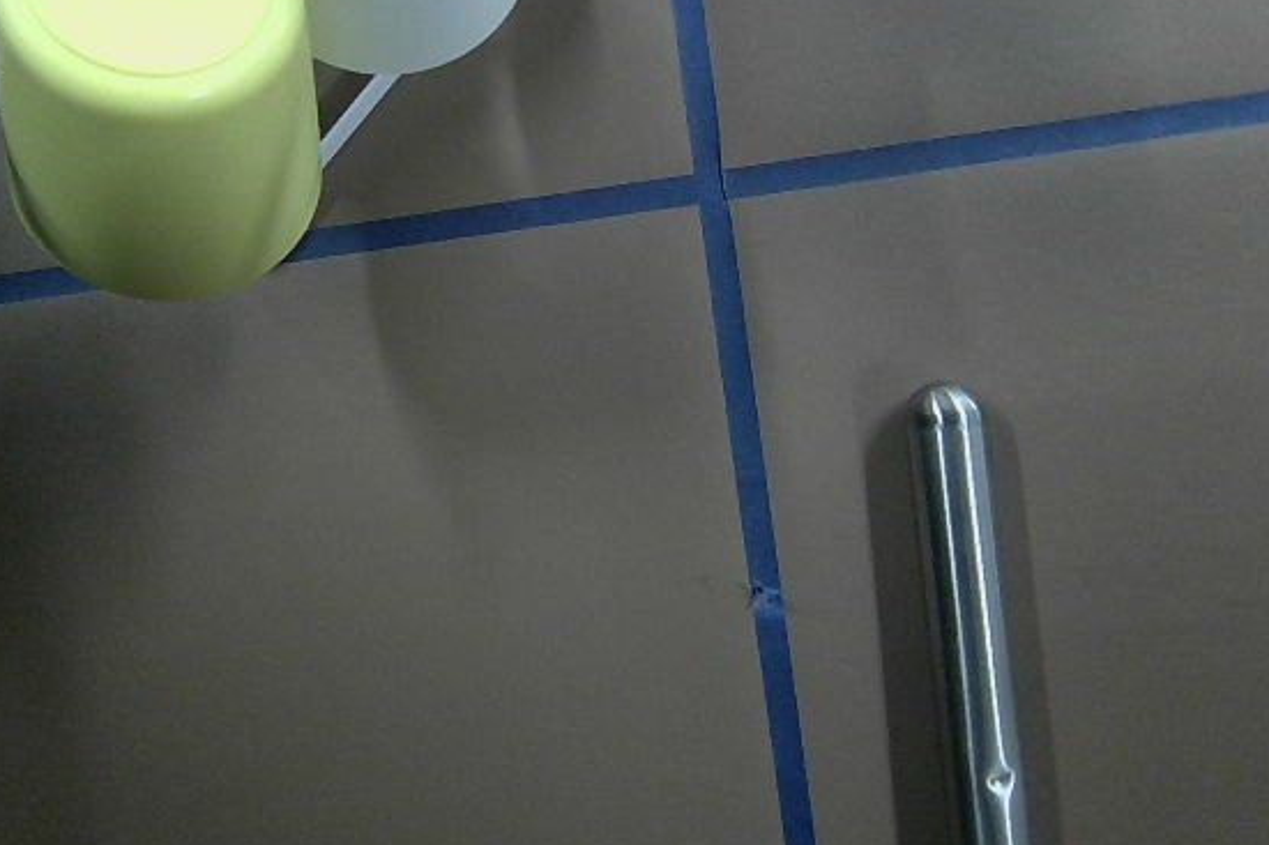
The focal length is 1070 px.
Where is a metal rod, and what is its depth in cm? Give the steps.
Position in the image: (952, 454)
Endpoints: (942, 624), (1002, 618)
Apparent size = √((1002 - 942)² + (624 - 618)²) = 60 px
Real size ≈ 1.7 cm
Depth = focal length · real size / apparent size = 1070 · 1.7 / 60 = 30.3 cm
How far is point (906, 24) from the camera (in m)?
0.34
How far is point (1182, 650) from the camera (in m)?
0.33
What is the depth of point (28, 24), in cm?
19.3
